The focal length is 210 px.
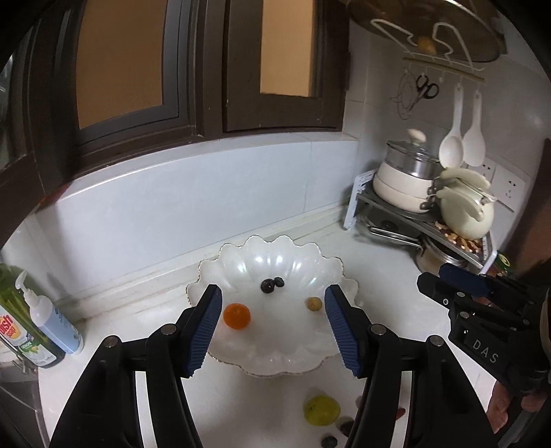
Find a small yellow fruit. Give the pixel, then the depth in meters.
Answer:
[314, 304], 0.347 meters

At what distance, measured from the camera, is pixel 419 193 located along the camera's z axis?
0.39 meters

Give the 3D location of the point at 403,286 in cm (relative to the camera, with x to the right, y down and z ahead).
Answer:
(29.7, 12.2, 40.9)

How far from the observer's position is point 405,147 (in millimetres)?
377

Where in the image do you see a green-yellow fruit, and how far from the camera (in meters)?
(321, 408), 0.190 meters

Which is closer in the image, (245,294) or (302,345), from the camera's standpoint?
(302,345)

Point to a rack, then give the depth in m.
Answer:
(427, 224), 0.393 m

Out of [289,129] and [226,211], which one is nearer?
[226,211]

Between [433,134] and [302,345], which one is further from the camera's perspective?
[433,134]

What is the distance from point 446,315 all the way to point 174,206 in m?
0.60

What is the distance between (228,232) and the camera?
0.42 meters

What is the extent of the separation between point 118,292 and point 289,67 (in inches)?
23.44

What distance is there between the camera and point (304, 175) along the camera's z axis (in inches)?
18.08

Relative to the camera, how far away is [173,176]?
0.30 metres

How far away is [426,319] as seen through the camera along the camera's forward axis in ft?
1.08

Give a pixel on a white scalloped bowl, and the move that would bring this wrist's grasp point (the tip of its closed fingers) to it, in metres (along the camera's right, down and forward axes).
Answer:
[272,362], offset (-0.001, 0.149, 0.134)

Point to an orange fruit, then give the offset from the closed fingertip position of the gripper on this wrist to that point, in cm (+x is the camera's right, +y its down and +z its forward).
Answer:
[236, 315], offset (-5.7, 9.3, 17.9)

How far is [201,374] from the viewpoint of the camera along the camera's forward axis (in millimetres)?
257

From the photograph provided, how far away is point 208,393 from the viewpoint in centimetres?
23.2

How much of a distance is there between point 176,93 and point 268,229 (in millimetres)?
364

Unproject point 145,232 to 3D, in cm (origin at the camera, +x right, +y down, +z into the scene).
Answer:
(-21.8, -0.3, 31.5)

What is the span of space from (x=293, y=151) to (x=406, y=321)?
0.41 metres
